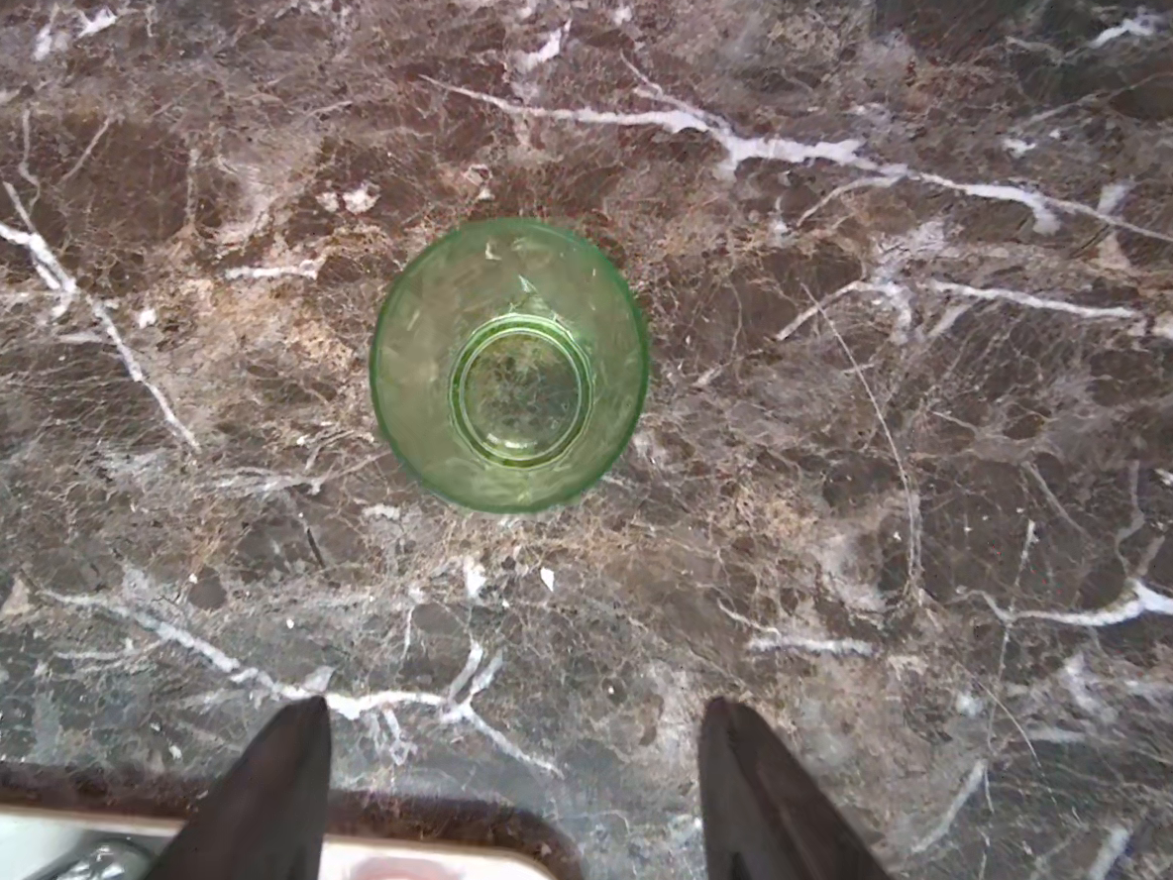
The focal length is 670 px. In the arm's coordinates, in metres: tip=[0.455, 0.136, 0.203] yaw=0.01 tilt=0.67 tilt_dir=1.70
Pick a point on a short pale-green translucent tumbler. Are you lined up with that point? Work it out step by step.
Short pale-green translucent tumbler: at (513, 335)
Where the gripper would land if lowered vertically: (541, 583)
Gap right in the image ≈ -0.010 m
Gap up in the image ≈ 0.098 m
Image right, in the arm's axes = (cos(yaw), sin(yaw)) = (cos(0.01), sin(0.01)) = (1.000, 0.010)
Image up, in the arm's axes = (-sin(yaw), cos(yaw)) = (-0.010, 1.000)
Move = gap right × image right + gap up × image up = -0.010 × (1.000, 0.010) + 0.098 × (-0.010, 1.000) = (-0.011, 0.098) m
Goal = tip + move = (0.455, 0.136) + (-0.011, 0.098) = (0.444, 0.234) m
Distance to move = √((-0.011)² + 0.098²) = 0.099 m
Lined up (within 0.02 m)? 0.099 ≥ 0.02, so no
